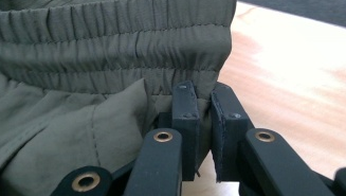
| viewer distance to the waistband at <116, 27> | 135 mm |
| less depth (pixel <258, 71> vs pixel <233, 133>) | pixel <233, 133> |
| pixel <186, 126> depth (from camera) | 78 mm |
